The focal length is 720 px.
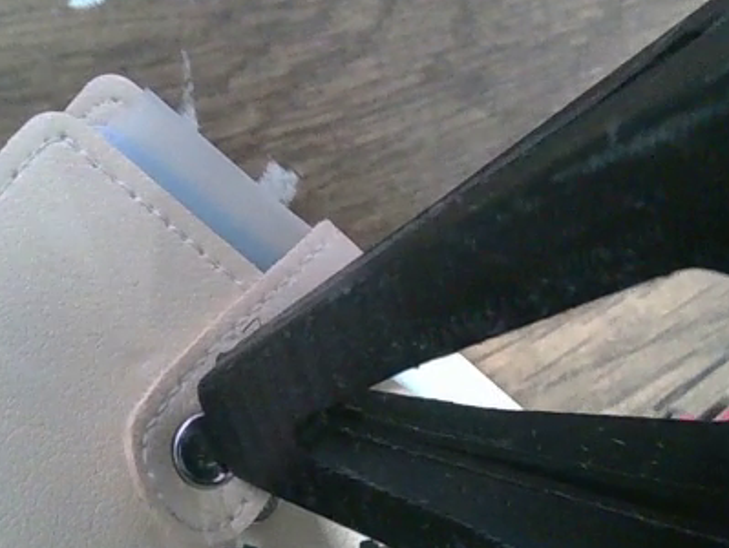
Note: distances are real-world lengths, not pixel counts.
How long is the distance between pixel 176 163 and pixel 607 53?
3.91 inches

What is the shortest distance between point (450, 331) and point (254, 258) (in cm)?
5.3

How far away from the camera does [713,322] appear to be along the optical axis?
16.3 centimetres

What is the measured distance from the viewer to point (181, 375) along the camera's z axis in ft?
0.29

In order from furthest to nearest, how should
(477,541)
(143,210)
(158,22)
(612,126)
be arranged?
(158,22), (143,210), (477,541), (612,126)

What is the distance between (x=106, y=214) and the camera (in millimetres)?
91

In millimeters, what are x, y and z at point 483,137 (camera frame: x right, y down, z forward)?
(22, -26, 141)

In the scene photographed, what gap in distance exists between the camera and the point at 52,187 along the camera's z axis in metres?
0.09

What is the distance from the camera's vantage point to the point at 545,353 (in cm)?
14.1

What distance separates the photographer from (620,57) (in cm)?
16.0

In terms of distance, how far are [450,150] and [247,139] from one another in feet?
0.13

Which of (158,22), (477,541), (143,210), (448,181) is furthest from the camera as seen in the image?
(448,181)

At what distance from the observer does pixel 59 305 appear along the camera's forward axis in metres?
0.09

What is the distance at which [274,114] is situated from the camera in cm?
12.3

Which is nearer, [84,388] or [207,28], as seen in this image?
[84,388]

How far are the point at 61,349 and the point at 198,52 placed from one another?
0.06 meters

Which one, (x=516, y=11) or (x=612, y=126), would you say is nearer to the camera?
(x=612, y=126)

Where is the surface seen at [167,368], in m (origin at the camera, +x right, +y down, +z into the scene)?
(-0.026, 0.012, 0.090)

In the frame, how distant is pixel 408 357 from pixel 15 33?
0.269 ft

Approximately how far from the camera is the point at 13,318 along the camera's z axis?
84mm

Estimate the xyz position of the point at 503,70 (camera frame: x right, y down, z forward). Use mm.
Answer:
(27, -39, 145)

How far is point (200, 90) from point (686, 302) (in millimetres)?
111

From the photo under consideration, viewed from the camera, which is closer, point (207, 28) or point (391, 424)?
point (391, 424)
